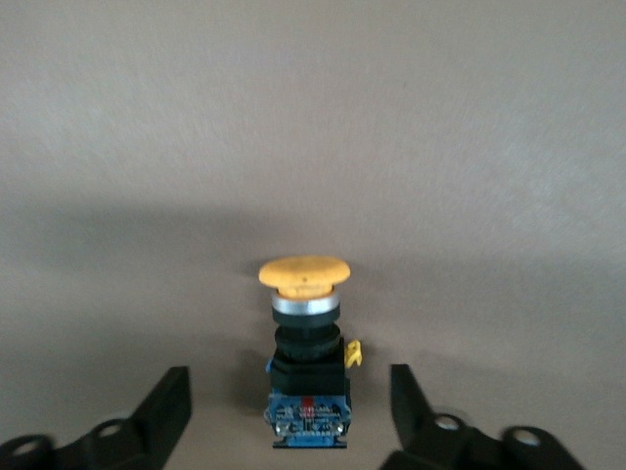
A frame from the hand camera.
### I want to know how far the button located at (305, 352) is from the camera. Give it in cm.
~15.5 centimetres

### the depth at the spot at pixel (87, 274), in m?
~0.187 metres

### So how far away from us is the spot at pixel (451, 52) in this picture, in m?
~0.166 metres

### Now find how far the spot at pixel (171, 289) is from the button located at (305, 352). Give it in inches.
~3.0 inches

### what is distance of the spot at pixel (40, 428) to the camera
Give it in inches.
~7.7 inches

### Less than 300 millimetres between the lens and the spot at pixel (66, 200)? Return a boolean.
true

